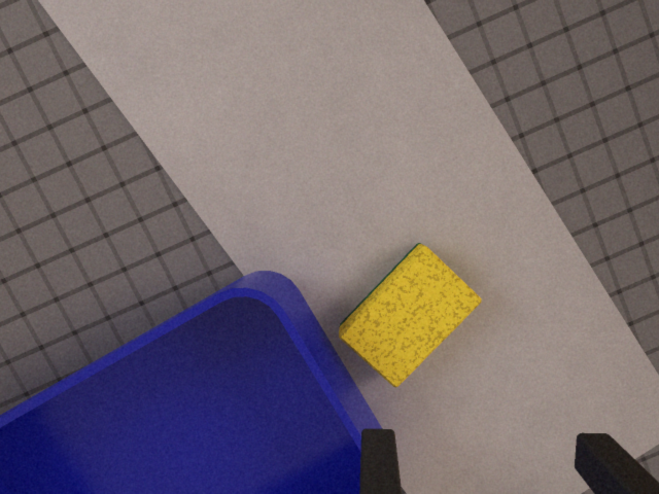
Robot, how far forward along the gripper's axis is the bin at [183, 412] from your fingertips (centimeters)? 17.9 centimeters
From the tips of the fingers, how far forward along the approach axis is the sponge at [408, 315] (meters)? 0.164 meters
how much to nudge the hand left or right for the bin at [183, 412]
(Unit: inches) left: 6.5 inches
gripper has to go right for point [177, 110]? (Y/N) N
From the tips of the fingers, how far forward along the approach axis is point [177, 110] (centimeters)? 18.2 centimeters
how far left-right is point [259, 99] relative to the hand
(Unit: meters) left: 0.103 meters
